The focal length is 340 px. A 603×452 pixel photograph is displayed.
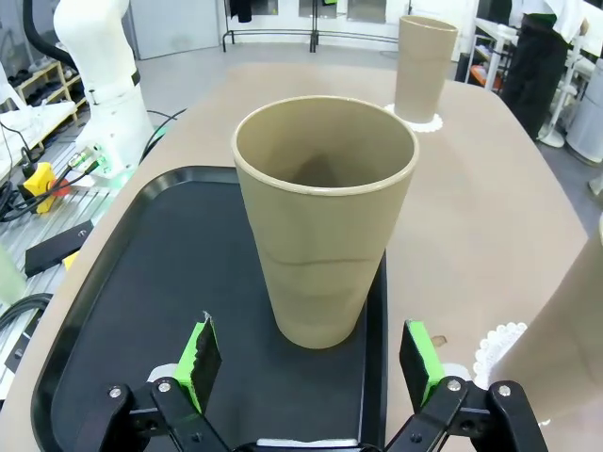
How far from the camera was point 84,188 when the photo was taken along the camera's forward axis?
0.589m

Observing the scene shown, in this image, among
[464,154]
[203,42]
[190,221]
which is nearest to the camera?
[190,221]

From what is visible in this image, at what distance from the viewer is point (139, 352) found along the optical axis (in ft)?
0.766

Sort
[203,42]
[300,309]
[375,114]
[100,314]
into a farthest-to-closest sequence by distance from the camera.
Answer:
[203,42] > [100,314] > [300,309] > [375,114]

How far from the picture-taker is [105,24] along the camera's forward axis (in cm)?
40.9

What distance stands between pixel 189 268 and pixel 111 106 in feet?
1.443

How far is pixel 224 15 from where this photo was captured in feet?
10.400

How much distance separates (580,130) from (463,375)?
292.8cm

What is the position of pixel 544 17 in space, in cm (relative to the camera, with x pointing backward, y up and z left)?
(-120.6, 114.7, -125.0)

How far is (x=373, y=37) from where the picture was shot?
329.4 centimetres

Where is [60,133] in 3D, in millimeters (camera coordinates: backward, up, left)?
(-2227, 848, 2035)

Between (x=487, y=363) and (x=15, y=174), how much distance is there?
0.876 meters

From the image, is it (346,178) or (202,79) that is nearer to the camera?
(346,178)

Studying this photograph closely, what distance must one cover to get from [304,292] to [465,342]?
0.516ft

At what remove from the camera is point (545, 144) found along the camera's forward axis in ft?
6.969

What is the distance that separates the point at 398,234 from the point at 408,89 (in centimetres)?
25.0

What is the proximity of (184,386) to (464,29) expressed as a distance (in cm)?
418.2

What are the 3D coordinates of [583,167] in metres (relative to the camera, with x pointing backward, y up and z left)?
(-1.953, 0.521, -2.112)

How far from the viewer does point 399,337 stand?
0.829ft

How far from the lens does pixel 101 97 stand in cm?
50.8

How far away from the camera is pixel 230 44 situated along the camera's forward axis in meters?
3.534

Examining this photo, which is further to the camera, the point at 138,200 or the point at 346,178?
the point at 138,200

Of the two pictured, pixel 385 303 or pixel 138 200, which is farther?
pixel 138 200
